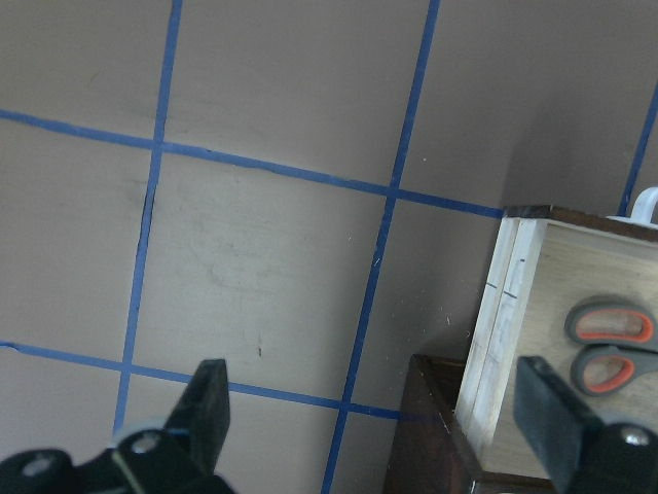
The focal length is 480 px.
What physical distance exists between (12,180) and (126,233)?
0.122 m

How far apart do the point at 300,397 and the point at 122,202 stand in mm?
276

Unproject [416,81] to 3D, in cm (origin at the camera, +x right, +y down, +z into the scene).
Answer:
(7.8, -16.1, 47.2)

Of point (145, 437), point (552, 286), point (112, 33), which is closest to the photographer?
point (145, 437)

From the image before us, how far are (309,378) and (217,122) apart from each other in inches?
11.11

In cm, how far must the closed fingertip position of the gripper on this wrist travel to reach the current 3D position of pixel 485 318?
24.8

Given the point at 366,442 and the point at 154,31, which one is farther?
the point at 366,442

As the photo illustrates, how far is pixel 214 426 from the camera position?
12.8 centimetres

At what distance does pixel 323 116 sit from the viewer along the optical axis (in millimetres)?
475

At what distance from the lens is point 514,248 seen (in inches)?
13.97

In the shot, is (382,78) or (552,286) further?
(382,78)

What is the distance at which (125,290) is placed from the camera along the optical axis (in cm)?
49.9

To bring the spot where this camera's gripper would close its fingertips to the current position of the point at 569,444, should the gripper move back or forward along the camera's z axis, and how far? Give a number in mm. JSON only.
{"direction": "back", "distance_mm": 50}

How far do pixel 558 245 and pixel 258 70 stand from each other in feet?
1.036

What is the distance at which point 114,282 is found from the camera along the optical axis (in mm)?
497

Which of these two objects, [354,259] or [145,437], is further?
[354,259]

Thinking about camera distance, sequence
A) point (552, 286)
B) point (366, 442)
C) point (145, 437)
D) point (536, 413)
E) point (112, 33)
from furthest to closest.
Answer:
point (366, 442), point (112, 33), point (552, 286), point (536, 413), point (145, 437)

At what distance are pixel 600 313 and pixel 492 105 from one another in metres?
0.221

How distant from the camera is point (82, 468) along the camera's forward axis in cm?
9.9

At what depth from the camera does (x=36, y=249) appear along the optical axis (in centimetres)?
49.0

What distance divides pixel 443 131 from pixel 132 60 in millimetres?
311

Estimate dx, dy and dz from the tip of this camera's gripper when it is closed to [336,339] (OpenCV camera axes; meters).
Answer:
(-0.012, 0.061, 0.354)

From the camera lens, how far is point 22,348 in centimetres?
50.7

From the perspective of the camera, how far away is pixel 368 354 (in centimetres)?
51.7

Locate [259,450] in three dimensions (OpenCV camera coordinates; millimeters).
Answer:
(-86, 227, 532)

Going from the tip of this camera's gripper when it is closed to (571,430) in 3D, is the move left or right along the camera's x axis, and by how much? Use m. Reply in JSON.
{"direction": "right", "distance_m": 0.041}

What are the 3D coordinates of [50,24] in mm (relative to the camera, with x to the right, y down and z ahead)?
(-272, -210, 454)
